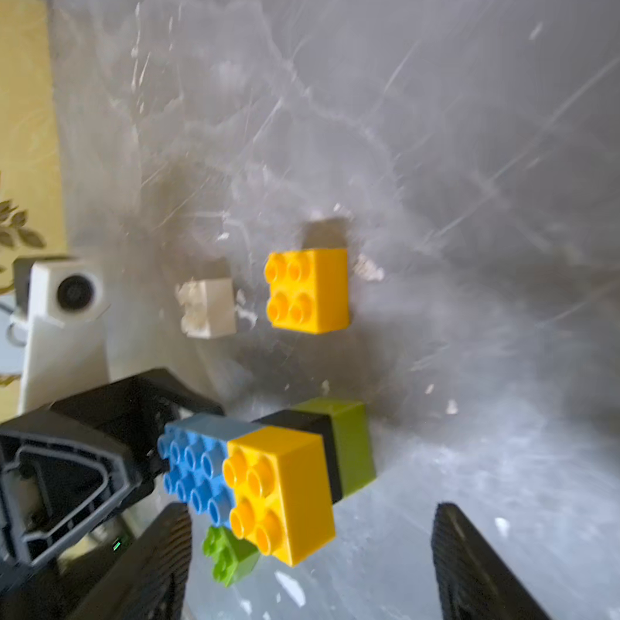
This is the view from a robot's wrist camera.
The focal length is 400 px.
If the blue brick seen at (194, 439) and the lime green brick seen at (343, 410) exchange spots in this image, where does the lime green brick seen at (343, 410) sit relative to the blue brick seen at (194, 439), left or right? left
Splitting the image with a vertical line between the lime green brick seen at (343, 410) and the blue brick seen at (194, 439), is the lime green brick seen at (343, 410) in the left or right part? right
